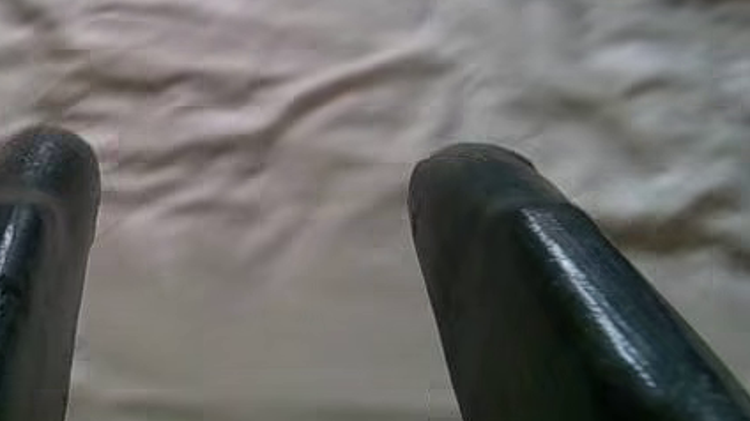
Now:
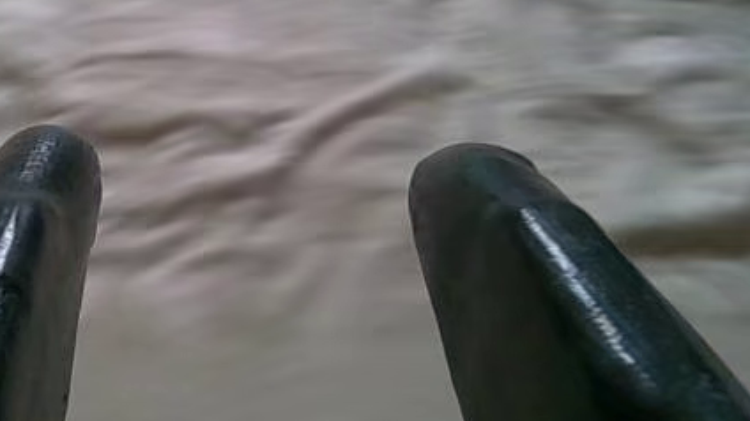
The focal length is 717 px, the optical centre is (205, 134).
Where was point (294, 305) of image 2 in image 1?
[265, 255]
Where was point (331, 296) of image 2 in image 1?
[298, 251]
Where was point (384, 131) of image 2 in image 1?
[368, 106]
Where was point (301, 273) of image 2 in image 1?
[275, 228]
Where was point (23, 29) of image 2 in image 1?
out of view
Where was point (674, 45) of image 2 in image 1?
[652, 52]
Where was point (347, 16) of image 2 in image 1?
out of view
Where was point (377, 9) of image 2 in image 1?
out of view
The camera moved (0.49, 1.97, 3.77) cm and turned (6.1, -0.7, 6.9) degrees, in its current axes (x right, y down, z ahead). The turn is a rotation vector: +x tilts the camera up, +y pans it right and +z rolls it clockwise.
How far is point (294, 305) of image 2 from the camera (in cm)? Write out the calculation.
Match in image 1: (265, 255)
Lens distortion: small
With the camera's turn undone = (265, 255) rotated by (-6.1, 0.7, -6.9) degrees = (294, 326)
Disparity in y = 326 - 305 = 21 px
Pixels from centre = 326 - 134 = 192 px
Depth = (focal length * move down - pixels from centre * move ahead) / disparity = (717 * 1.97 - 192 * 3.77) / 21 = (1412.49 - 723.84) / 21 = 688.65 / 21 = 32.8 cm
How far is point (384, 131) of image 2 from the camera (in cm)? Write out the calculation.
Match in image 1: (368, 106)
Lens distortion: small
With the camera's turn undone = (368, 106) rotated by (-6.1, 0.7, -6.9) degrees = (377, 162)
Disparity in y = 162 - 131 = 31 px
Pixels from centre = 162 - 134 = 28 px
Depth = (focal length * move down - pixels from centre * move ahead) / disparity = (717 * 1.97 - 28 * 3.77) / 31 = (1412.49 - 105.56) / 31 = 1306.93 / 31 = 42.2 cm
